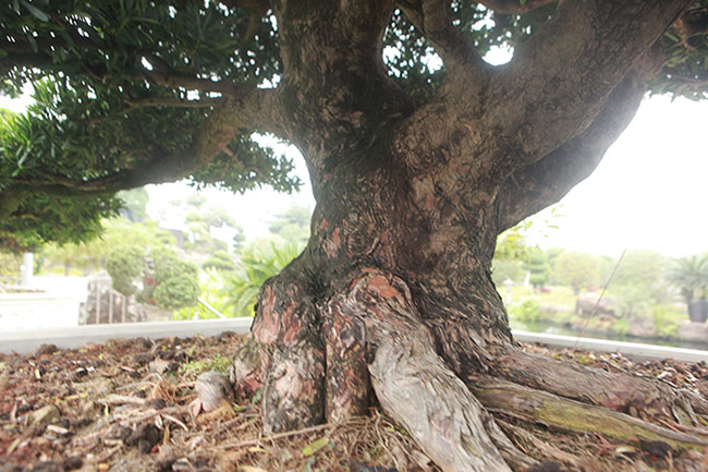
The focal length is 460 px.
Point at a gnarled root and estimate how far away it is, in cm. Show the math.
Location: (289, 354)
Endpoints: (284, 271), (295, 428)
Apparent span = √((295 − 284)² + (428 − 271)²) = 157 px
Real span ≈ 16.7 cm
Distance from the camera = focal length × real span / apparent span = 460 × 16.7 / 157 = 48.9 cm
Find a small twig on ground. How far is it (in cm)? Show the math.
Location: (278, 436)
Endpoints: (219, 448), (338, 424)
Apparent span = √((338 − 219)² + (448 − 424)²) = 121 px
Real span ≈ 11.7 cm
Distance from the camera = focal length × real span / apparent span = 460 × 11.7 / 121 = 44.5 cm
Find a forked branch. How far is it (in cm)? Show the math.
Location: (569, 158)
Endpoints: (498, 228), (643, 89)
Apparent span = √((643 − 498)² + (228 − 89)²) = 201 px
Real span ≈ 29.3 cm
Distance from the camera = focal length × real span / apparent span = 460 × 29.3 / 201 = 67.1 cm
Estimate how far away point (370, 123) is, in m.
0.612
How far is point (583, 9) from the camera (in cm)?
47.5
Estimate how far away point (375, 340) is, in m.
0.480
